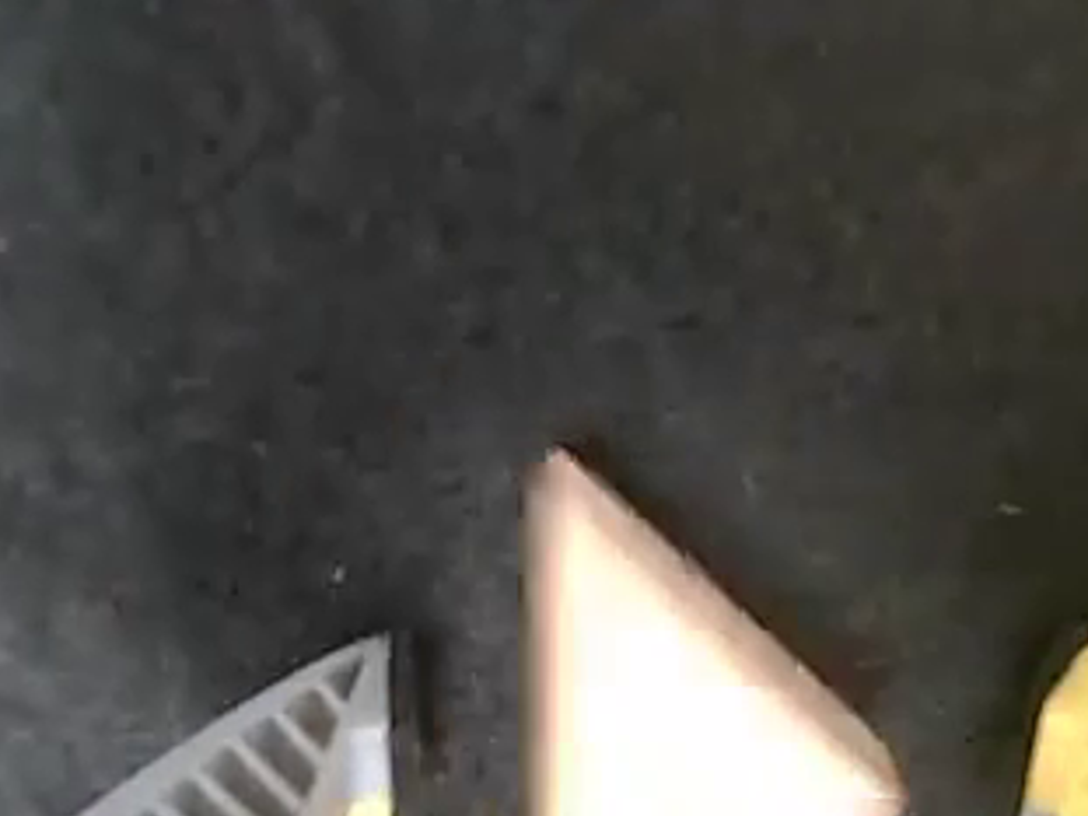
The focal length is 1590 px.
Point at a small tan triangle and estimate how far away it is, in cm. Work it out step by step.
Location: (676, 796)
Opposite edges: (526, 749), (886, 749)
Apparent size = 886 - 526 = 360 px
Actual size ≈ 2.6 cm
Distance = focal length × actual size / apparent size = 1590 × 2.6 / 360 = 11.5 cm
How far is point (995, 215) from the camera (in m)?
0.099
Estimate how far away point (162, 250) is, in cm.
9.7
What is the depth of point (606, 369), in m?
0.103
